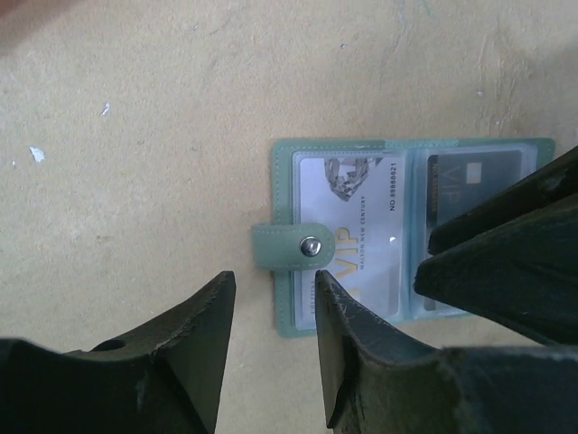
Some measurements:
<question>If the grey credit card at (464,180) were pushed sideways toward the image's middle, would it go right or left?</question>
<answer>Left.</answer>
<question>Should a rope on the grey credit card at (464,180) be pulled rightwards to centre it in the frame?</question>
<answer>No.</answer>
